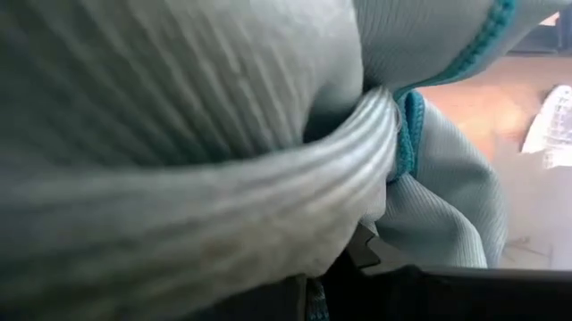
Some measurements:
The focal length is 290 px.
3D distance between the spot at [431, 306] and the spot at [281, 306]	19 millimeters
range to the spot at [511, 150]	201 millimeters
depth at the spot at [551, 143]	216 millimeters
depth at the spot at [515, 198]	204 millimeters
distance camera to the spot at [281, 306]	36 millimeters
